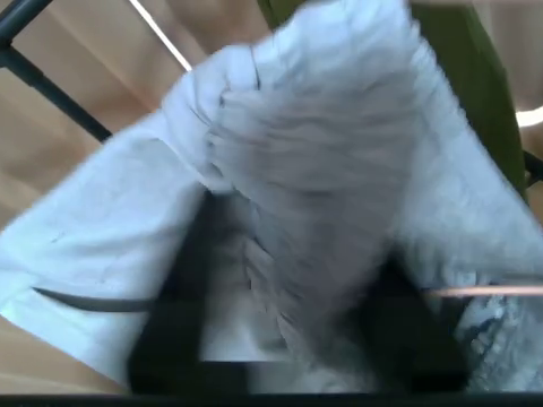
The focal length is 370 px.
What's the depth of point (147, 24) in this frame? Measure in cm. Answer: 60.9cm.
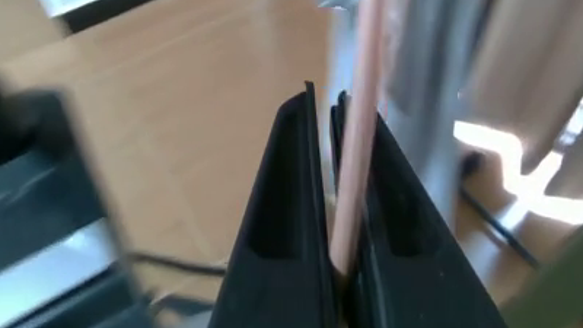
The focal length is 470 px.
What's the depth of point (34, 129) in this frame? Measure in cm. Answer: 50.6cm.
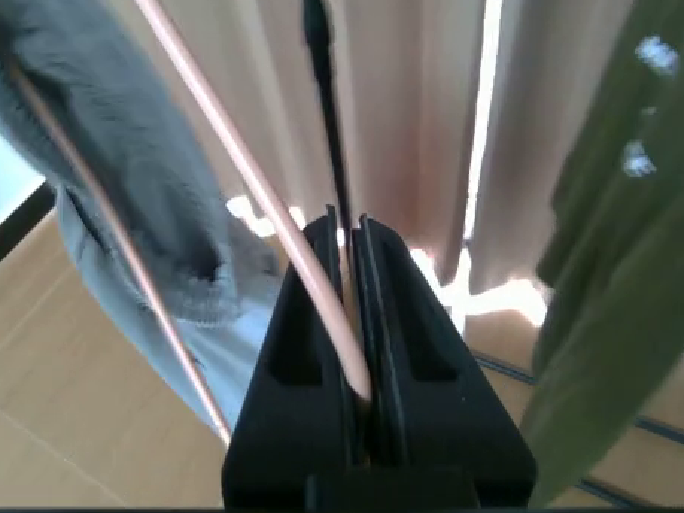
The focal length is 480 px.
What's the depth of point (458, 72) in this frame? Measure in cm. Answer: 74.2cm.
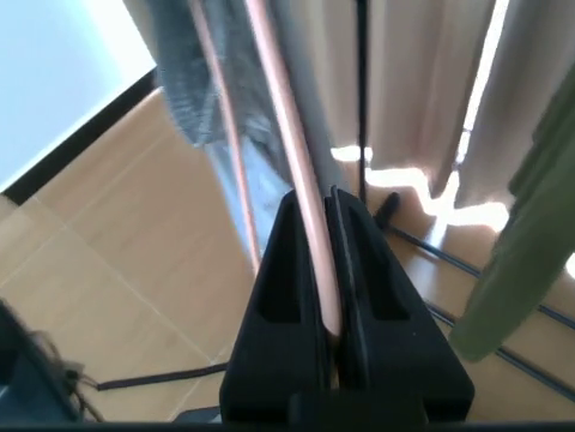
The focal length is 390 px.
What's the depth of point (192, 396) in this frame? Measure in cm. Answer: 108.5cm.
